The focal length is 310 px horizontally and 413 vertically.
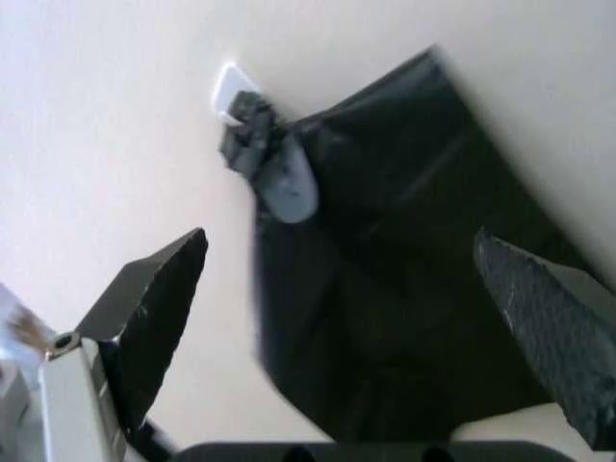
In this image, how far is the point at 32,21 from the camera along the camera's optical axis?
389mm

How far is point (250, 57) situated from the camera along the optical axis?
13.03 inches

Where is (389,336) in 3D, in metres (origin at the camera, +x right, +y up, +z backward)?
(0.097, -0.087, -0.352)

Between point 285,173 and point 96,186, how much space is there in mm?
322

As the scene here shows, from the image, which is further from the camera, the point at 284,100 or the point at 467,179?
the point at 284,100

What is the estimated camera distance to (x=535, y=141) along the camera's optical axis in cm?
28.0

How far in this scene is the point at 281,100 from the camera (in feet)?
1.11

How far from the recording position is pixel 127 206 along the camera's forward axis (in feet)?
1.52

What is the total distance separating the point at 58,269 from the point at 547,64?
739mm

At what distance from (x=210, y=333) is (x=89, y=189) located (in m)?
0.25

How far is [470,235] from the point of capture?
0.28 meters

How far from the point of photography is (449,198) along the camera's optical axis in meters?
0.28

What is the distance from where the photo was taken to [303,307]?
349 mm

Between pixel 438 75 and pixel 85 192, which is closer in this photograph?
pixel 438 75

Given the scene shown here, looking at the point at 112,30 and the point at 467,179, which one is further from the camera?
the point at 112,30

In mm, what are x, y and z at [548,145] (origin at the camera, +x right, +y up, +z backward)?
(220, 59, -278)

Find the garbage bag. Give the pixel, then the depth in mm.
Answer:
[405, 279], 324 mm

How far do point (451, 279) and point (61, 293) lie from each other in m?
0.68
